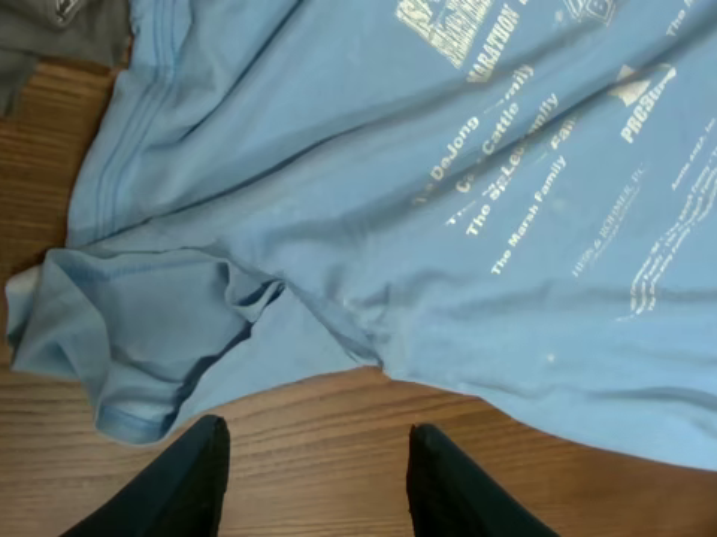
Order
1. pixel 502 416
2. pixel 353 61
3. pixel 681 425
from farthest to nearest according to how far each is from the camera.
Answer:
1. pixel 681 425
2. pixel 502 416
3. pixel 353 61

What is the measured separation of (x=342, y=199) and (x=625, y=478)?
0.359 meters

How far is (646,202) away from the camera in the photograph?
352 millimetres

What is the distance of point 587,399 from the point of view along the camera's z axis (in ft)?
1.263

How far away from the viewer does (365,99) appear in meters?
0.267

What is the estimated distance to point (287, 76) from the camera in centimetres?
24.5

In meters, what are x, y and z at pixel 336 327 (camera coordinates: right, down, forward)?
(-0.014, 0.035, 0.290)

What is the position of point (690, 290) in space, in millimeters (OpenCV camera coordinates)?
(255, 17, 392)

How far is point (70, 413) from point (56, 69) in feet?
0.585

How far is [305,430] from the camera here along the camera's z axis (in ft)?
1.011

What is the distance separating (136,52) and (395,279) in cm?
18.1

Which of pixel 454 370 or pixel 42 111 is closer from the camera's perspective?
pixel 42 111

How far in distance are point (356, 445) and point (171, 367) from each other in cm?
13.7

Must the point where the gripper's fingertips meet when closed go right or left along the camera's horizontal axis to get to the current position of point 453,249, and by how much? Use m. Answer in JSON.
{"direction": "right", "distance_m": 0.066}

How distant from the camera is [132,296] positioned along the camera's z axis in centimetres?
24.6

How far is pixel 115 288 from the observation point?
0.242m

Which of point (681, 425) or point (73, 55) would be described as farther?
point (681, 425)

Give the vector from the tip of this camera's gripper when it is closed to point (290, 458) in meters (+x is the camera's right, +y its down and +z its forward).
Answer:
(-0.036, 0.089, 0.215)

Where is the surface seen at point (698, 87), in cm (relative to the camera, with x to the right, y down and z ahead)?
(22.8, -12.3, 34.3)

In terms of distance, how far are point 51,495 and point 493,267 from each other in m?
0.297

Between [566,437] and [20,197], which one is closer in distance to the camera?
[20,197]

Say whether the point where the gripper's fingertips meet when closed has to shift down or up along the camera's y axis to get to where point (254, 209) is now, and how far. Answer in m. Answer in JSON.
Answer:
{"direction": "up", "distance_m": 0.065}

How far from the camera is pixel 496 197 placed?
306mm

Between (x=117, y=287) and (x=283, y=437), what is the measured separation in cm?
13.9

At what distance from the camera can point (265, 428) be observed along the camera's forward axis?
0.977 feet

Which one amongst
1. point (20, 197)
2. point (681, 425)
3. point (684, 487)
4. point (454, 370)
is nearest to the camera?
point (20, 197)

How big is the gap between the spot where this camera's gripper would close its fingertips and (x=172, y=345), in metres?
0.184
